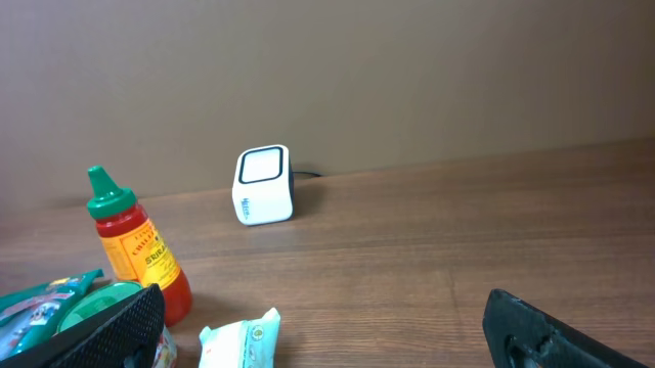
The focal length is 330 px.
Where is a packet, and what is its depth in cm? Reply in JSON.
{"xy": [237, 343], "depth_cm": 27.0}
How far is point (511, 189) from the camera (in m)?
0.479
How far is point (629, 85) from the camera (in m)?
0.510
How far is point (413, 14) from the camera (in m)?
0.500
